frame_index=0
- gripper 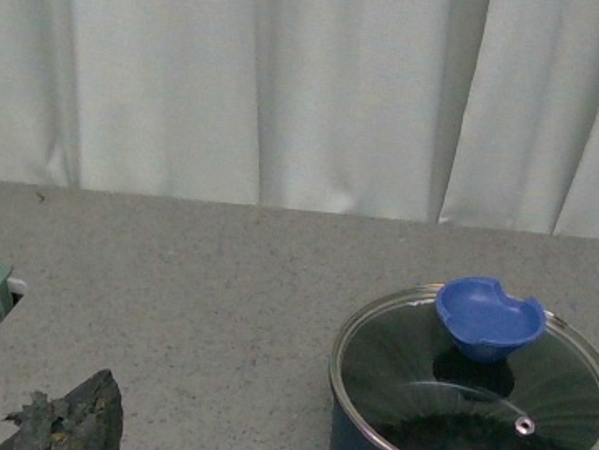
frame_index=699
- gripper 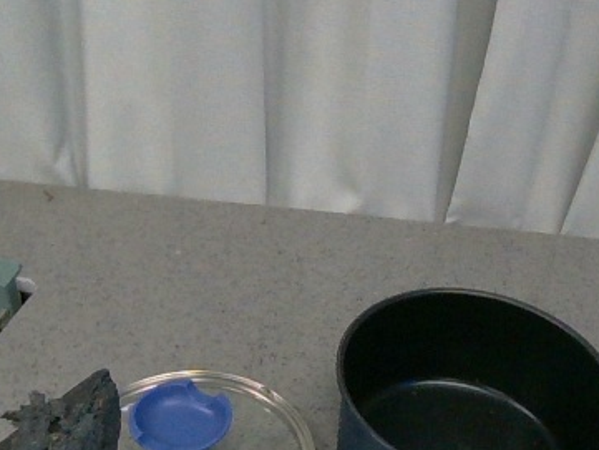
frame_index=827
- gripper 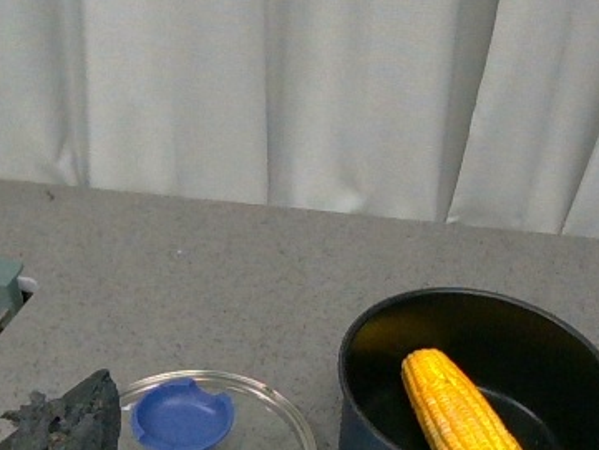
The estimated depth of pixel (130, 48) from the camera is 67.1 centimeters.
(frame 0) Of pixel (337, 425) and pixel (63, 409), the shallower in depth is pixel (63, 409).
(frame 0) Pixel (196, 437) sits 44.4 centimeters from the camera.
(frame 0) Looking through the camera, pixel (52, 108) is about 73.2 centimeters away.
